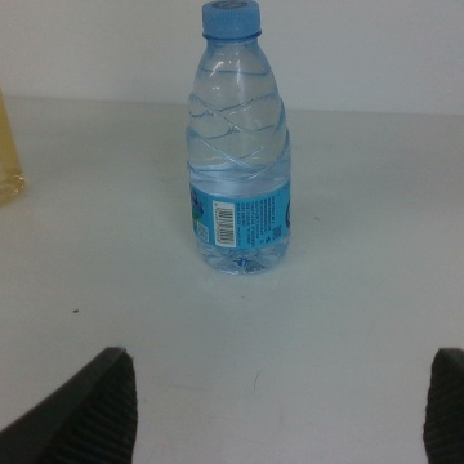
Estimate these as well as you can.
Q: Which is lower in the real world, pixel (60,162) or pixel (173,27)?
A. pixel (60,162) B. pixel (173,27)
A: A.
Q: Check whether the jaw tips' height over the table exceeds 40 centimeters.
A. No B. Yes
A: A.
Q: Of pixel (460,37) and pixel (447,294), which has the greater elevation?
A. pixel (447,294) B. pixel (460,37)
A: B.
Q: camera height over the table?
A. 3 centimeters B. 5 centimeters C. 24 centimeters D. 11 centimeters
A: C.
